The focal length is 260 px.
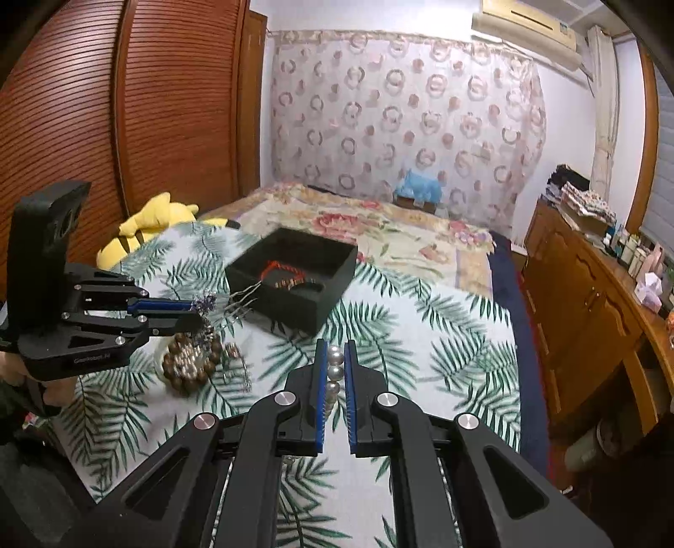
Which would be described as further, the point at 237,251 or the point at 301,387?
the point at 237,251

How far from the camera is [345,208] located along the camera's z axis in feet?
4.49

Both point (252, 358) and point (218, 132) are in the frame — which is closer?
point (252, 358)

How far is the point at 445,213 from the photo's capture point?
6.274ft

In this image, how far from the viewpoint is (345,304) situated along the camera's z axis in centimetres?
34.2

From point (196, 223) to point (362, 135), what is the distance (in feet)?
5.81

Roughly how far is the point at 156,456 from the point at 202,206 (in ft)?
4.60

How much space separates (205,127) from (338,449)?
1393 millimetres

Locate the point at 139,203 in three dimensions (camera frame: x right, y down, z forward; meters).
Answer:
(-0.824, -0.340, 0.819)

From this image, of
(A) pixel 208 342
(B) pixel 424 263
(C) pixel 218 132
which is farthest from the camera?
(C) pixel 218 132

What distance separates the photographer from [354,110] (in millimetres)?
1735

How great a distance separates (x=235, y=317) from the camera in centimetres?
30.9

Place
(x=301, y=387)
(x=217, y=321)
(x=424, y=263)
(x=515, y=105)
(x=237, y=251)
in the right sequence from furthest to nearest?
(x=515, y=105) → (x=424, y=263) → (x=237, y=251) → (x=217, y=321) → (x=301, y=387)

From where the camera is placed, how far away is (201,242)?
450mm

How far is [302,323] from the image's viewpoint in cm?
29.0

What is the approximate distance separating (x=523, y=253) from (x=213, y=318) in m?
2.15

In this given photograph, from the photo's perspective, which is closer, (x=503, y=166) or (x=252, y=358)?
(x=252, y=358)

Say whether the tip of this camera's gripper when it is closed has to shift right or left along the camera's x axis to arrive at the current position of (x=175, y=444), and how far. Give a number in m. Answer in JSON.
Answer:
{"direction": "left", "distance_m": 0.043}

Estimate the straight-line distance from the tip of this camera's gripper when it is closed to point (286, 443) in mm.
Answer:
70

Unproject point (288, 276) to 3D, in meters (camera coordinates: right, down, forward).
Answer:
(-0.069, -0.012, 0.375)

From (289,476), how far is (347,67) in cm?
233.0

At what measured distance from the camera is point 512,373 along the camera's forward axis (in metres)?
0.25

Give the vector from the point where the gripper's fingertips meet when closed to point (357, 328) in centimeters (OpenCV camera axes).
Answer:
(2.5, 1.6, 17.9)

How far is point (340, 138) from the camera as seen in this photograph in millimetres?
1904

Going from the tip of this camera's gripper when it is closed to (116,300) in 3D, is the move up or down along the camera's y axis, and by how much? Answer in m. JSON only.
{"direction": "up", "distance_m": 0.024}

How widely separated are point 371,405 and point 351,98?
2.22m

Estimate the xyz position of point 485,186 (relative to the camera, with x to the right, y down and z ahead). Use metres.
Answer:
(1.149, -0.752, 1.664)
